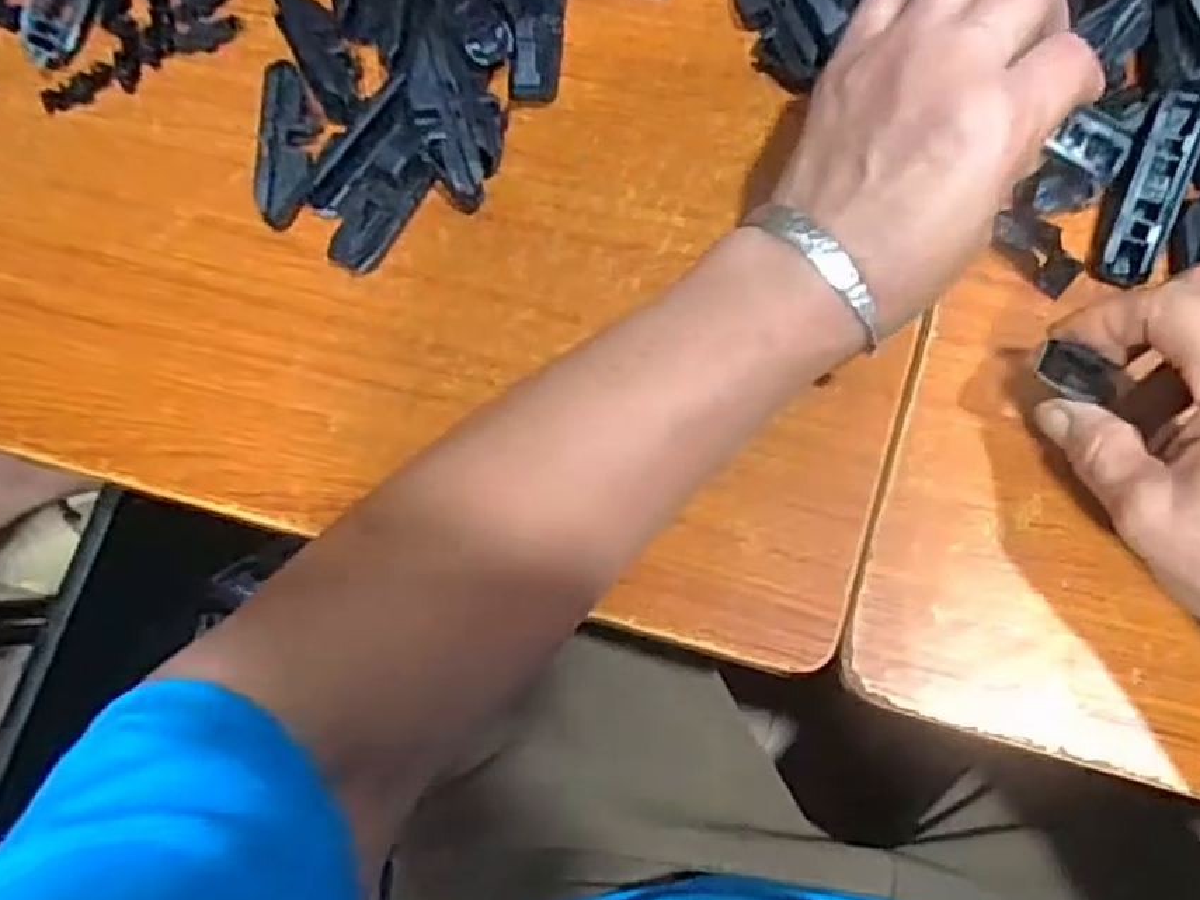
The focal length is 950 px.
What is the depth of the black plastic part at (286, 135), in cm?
41.6
